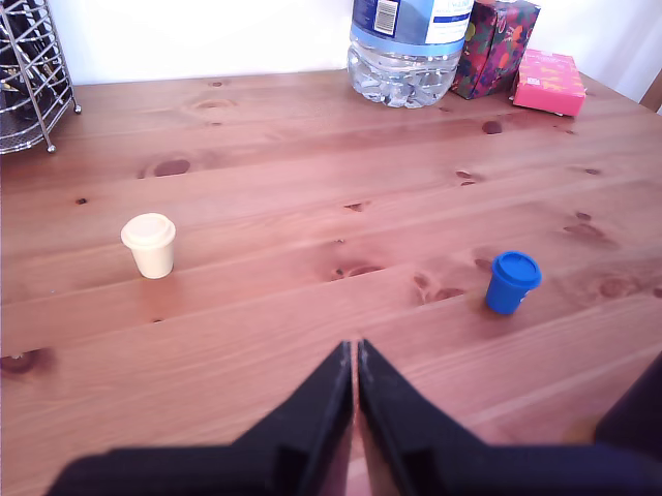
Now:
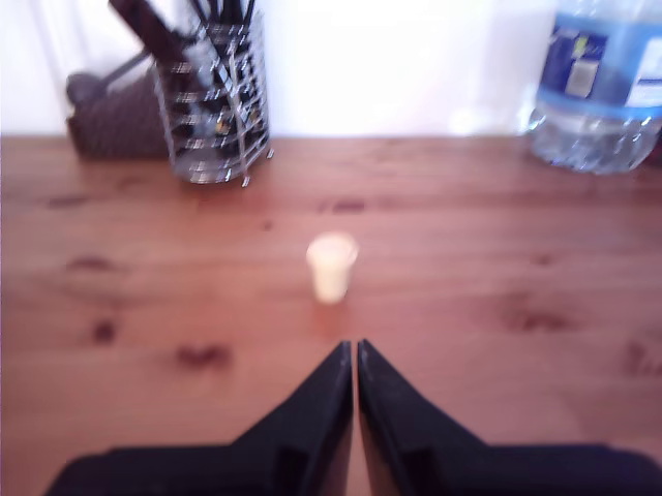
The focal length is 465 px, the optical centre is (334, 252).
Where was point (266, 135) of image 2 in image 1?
[69, 86]
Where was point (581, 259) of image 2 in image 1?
[388, 201]
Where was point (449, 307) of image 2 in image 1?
[272, 266]
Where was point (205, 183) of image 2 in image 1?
[5, 153]
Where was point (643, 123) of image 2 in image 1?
[443, 58]
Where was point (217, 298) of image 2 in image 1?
[32, 294]
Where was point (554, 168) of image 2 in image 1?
[374, 104]
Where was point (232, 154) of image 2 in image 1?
[27, 118]
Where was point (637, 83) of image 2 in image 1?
[433, 20]
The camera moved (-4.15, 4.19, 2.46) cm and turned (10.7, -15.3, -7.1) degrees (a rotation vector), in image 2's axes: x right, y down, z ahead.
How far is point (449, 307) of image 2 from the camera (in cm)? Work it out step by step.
Match in image 1: (272, 266)
Lens distortion: small
With the camera's turn undone = (272, 266) rotated by (-10.7, 15.3, 7.1) degrees = (390, 355)
Shift in x = 390 - 449 = -59 px
Pixels from centre = 390 - 334 = 56 px
Depth = (focal length * move right - pixels from centre * move ahead) / shift = (465 * (-4.15) - 56 * 2.46) / (-59) = (-1929.75 - 137.76) / (-59) = -2067.51 / (-59) = 35.0 cm
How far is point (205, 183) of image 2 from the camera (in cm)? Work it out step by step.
Match in image 1: (5, 153)
Lens distortion: small
With the camera's turn undone = (5, 153) rotated by (-10.7, 15.3, 7.1) degrees = (177, 222)
Shift in y = 222 - 183 = 39 px
Pixels from centre = 222 - 252 = -30 px
Depth = (focal length * move down - pixels from centre * move ahead) / shift = (465 * 4.19 - (-30) * 2.46) / 39 = (1948.35 - (-73.8)) / 39 = 2022.15 / 39 = 51.9 cm
